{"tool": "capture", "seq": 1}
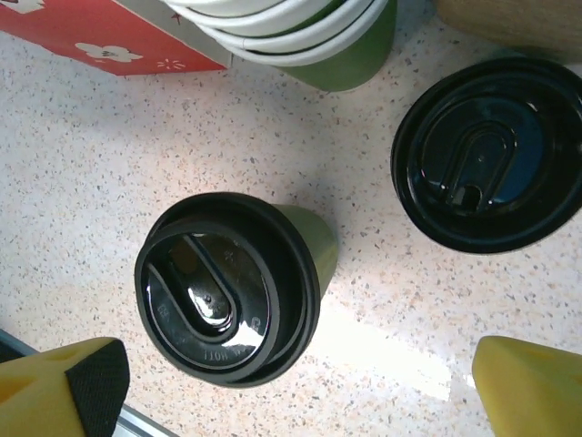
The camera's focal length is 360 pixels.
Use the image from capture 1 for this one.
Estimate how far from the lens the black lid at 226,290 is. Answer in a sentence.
That's 5.6 in.
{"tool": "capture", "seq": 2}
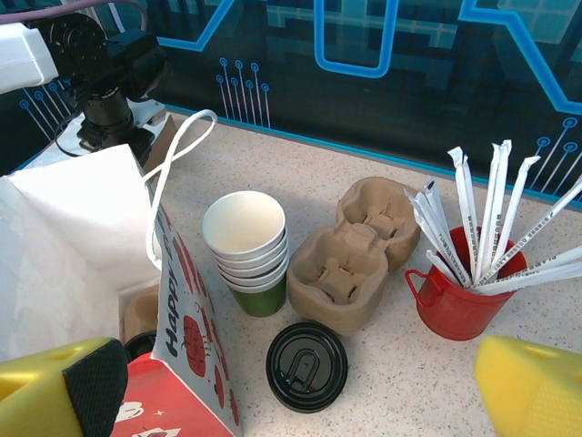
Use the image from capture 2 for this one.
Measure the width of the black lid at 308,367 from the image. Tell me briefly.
Just about 3.5 in.
